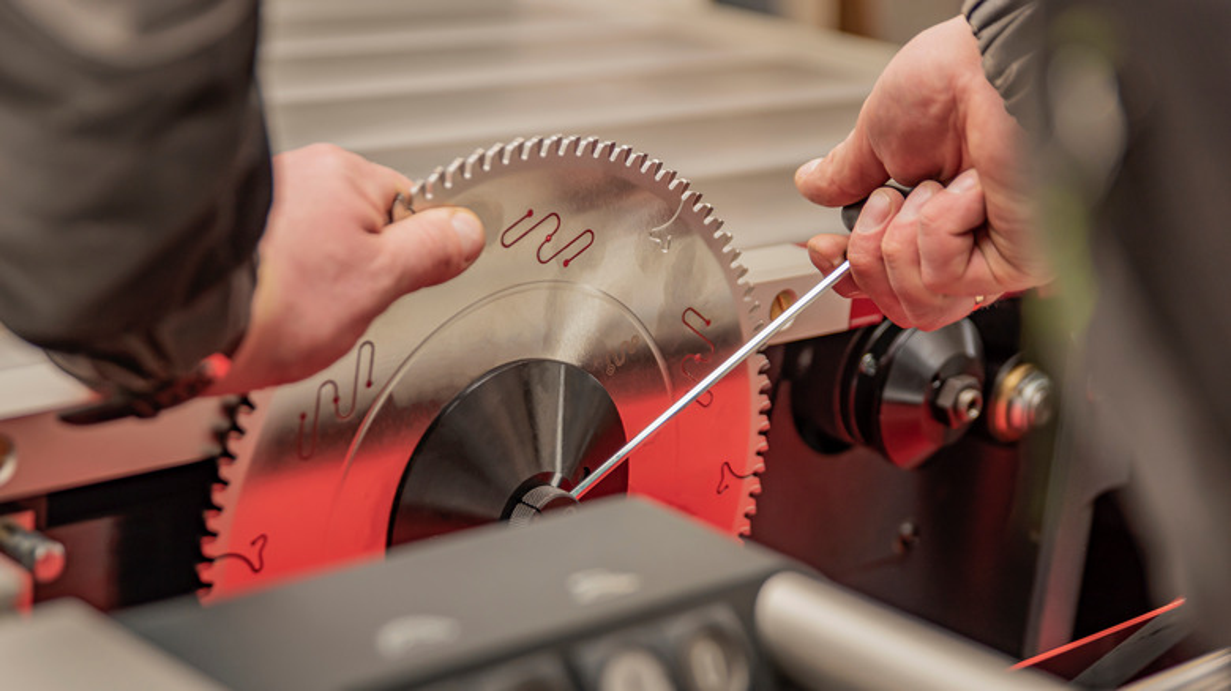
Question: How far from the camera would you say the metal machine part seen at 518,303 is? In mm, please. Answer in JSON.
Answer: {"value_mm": 944}

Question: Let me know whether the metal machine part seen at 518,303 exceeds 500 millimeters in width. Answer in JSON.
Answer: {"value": false}

